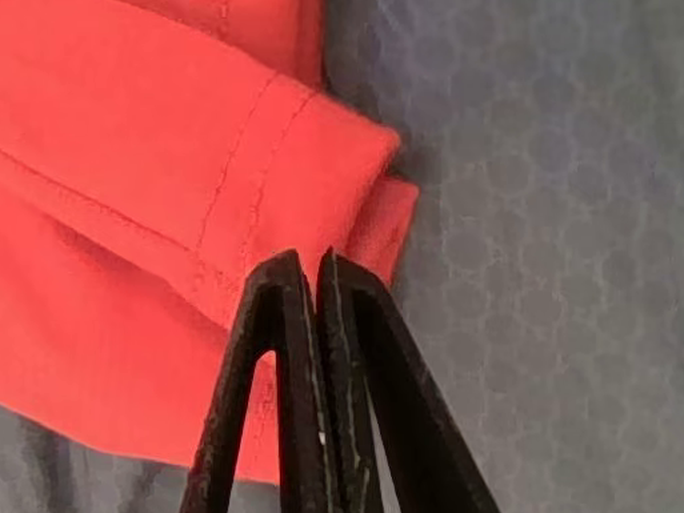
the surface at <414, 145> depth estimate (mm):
151
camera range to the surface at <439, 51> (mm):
149
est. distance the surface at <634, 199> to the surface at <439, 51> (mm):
41
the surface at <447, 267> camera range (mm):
153
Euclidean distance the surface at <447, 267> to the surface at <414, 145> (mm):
22
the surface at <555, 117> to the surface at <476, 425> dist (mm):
56
